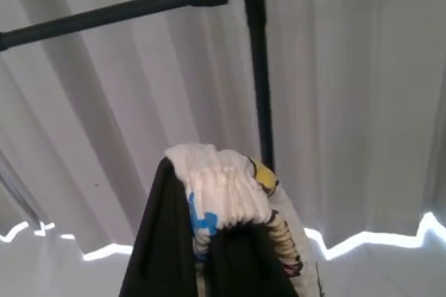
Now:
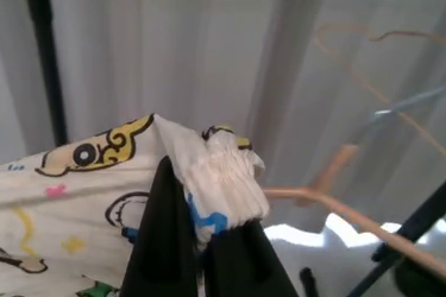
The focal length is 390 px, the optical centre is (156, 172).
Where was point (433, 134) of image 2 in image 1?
out of view
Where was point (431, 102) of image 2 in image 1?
out of view
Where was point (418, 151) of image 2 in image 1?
out of view
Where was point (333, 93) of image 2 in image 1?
out of view
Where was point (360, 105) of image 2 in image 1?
out of view
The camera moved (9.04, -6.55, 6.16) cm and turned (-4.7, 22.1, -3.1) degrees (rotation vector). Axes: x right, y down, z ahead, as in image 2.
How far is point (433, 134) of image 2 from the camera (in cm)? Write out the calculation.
In image 1: out of view, so can't triangulate
Depth ≈ 121.5 cm
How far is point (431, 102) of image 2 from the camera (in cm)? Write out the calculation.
In image 1: out of view, so can't triangulate
Depth ≈ 112.0 cm
